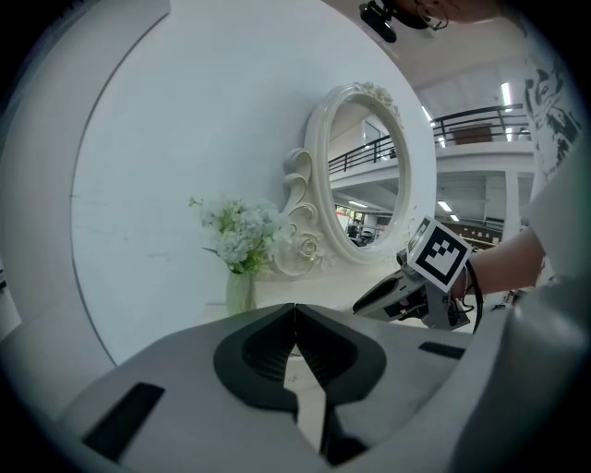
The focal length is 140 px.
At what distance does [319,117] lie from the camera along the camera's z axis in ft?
0.994

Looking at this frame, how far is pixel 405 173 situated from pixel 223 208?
2.409 ft

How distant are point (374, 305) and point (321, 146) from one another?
0.357 metres

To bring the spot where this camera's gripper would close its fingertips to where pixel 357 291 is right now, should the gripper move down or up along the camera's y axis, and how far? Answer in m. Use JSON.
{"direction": "down", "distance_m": 0.094}

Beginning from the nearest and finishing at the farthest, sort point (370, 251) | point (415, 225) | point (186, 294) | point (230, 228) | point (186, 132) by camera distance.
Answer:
1. point (230, 228)
2. point (186, 132)
3. point (186, 294)
4. point (370, 251)
5. point (415, 225)

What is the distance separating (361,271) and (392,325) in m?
0.440

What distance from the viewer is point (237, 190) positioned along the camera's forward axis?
0.317 metres

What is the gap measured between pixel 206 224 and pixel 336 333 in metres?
0.220

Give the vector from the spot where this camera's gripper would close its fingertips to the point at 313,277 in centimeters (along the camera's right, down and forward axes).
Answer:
(4.6, 6.3, 27.3)

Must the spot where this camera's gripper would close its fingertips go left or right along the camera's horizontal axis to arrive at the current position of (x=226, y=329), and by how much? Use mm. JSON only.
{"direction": "left", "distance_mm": 47}

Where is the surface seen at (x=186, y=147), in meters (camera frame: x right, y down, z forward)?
(-0.253, -0.211, 0.248)

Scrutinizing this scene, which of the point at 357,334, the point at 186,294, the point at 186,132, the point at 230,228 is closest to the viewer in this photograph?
the point at 357,334

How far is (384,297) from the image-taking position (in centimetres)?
18.1

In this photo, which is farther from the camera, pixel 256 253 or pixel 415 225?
pixel 415 225

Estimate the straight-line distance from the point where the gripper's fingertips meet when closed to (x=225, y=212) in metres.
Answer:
0.165

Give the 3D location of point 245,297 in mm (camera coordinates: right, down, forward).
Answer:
(-105, 131, 276)

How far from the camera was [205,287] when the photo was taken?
31.8 centimetres

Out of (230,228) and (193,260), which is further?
(193,260)

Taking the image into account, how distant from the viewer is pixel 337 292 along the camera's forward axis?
329 millimetres

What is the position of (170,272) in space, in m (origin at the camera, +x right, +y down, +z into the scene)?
(-0.312, 0.092, 0.278)

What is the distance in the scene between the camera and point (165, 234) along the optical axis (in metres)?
0.265

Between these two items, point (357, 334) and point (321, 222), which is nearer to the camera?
point (357, 334)

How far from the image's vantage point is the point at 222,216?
196 millimetres

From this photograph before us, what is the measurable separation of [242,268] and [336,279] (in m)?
0.292

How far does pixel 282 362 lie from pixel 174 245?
349 mm

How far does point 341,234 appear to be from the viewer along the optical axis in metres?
0.378

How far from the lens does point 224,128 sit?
0.888 ft
